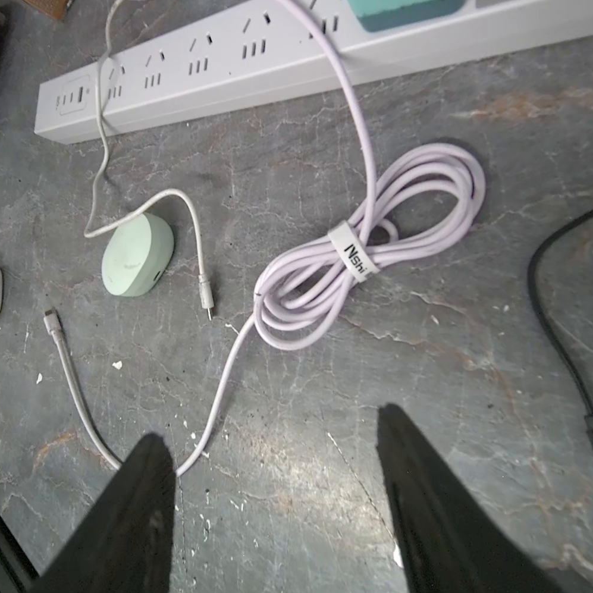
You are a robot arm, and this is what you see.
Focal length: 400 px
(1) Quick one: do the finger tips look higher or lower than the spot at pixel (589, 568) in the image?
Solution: Higher
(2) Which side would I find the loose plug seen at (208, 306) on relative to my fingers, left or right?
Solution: Left
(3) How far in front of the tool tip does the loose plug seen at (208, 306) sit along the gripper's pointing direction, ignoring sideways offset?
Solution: About 160 millimetres
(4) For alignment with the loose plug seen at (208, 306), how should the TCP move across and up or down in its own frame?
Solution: Left 43 millimetres; down 54 millimetres
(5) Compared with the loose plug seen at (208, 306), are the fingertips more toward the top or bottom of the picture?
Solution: Bottom
